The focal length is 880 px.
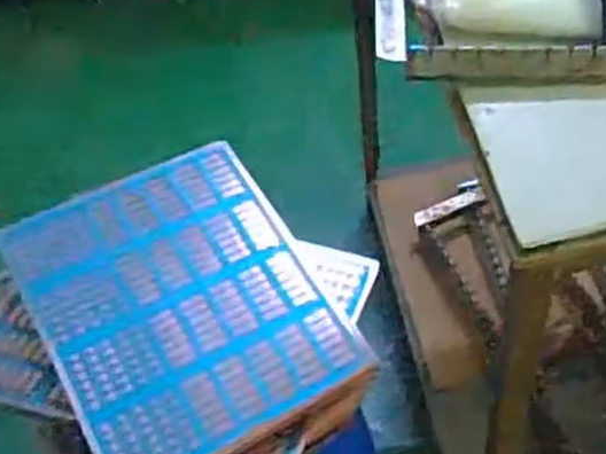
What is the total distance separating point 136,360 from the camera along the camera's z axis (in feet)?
2.85

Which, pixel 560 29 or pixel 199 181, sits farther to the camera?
pixel 199 181

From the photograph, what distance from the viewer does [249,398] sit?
0.83 metres

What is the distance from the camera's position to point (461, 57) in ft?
2.26

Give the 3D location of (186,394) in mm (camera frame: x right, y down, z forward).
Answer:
(-96, 148, 842)

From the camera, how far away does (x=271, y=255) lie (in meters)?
0.95

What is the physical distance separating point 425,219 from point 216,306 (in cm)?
63.7

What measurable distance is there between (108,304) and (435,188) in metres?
0.71

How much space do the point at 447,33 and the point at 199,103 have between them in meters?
1.09

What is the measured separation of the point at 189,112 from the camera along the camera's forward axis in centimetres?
179.3

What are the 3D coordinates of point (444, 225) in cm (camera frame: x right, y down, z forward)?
(23.1, -0.2, 142.4)

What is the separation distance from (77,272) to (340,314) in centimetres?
24.9

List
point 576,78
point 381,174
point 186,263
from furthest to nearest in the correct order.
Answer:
1. point 381,174
2. point 186,263
3. point 576,78

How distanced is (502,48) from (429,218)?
2.526 feet

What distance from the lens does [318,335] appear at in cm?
85.7

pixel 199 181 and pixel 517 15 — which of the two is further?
pixel 199 181

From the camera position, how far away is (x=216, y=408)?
0.83 meters

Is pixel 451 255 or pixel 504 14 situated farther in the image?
pixel 451 255

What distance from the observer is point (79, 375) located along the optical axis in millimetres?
869

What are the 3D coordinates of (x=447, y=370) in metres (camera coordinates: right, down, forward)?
(0.220, 0.219, 1.338)

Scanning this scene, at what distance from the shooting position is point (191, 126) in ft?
5.86

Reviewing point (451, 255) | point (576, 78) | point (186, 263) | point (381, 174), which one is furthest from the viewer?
point (381, 174)

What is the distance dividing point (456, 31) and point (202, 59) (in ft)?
3.50
